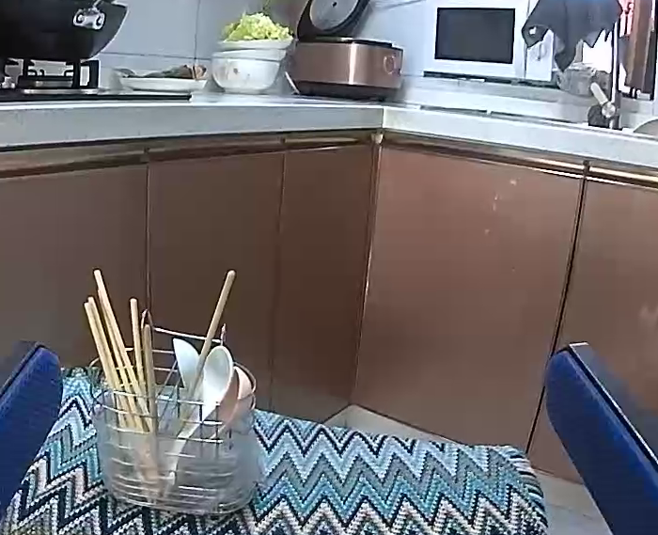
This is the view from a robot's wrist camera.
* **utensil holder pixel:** (177, 455)
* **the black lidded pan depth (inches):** 29
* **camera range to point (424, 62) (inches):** 66
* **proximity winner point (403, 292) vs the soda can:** Not in view
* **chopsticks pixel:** (117, 347)
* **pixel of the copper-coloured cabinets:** (453, 282)
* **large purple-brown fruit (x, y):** Large purple-brown fruit not found
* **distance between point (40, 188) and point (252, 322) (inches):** 19
